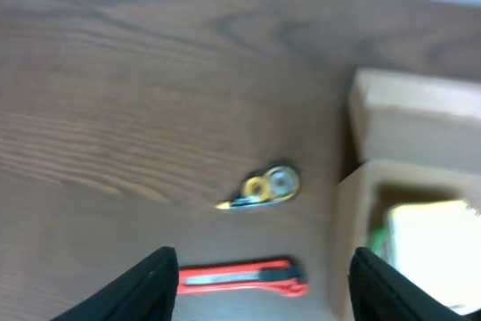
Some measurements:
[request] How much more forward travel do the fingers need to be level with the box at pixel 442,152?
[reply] 0.174 m from the fingertips.
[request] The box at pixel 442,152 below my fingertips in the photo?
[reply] No.
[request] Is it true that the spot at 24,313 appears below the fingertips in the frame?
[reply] Yes.
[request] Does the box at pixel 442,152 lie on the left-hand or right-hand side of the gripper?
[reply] Should be right.
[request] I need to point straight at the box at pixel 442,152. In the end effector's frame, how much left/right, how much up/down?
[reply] You'd move 0.169 m right and 0.039 m down.
